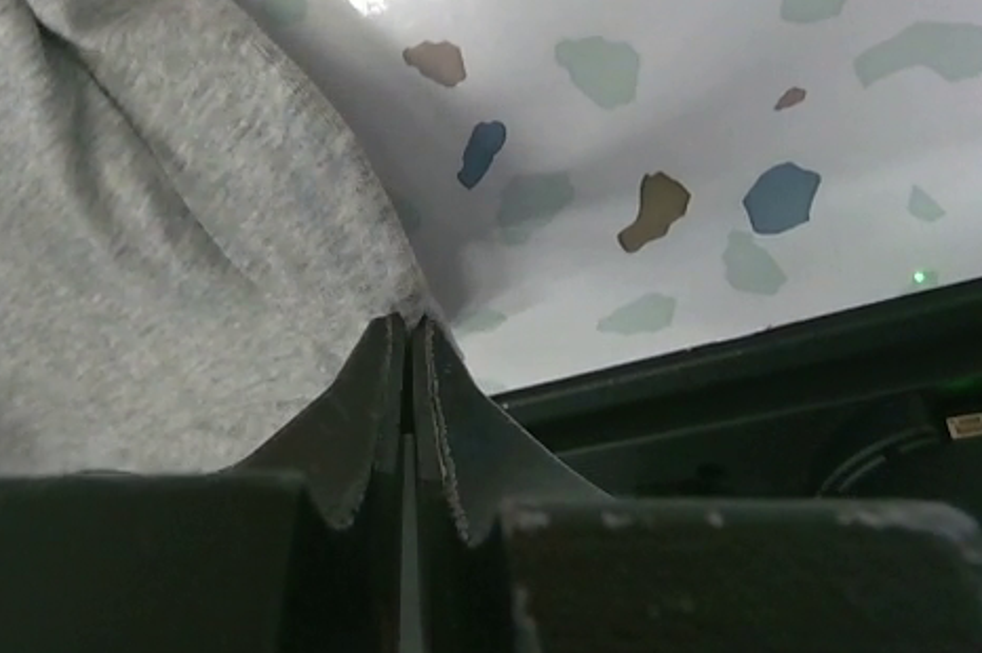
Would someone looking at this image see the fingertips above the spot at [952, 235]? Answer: No.
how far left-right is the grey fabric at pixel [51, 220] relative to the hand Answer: Close to 78 millimetres left.
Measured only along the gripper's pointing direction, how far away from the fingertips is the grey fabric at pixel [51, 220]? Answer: About 35 millimetres, forward only.
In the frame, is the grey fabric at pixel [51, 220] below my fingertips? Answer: No.
